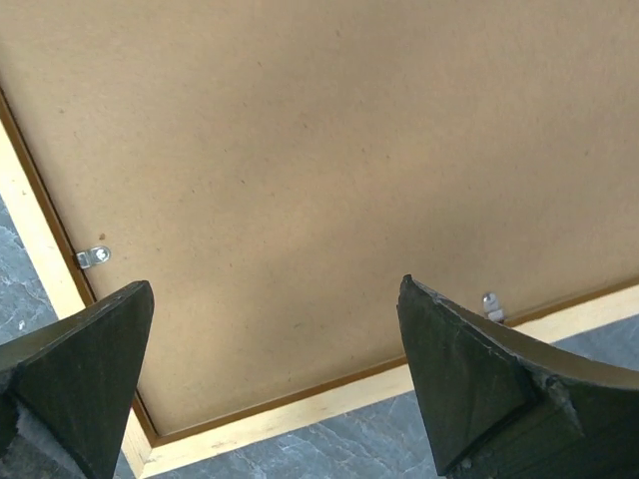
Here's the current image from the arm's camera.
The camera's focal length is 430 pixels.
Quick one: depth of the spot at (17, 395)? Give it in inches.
2.7

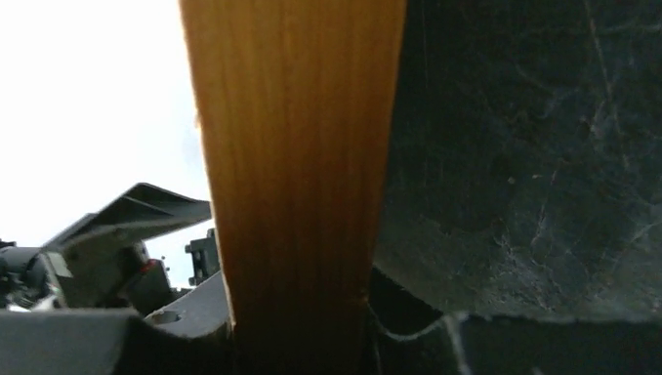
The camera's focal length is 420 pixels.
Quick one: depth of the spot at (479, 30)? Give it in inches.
6.2

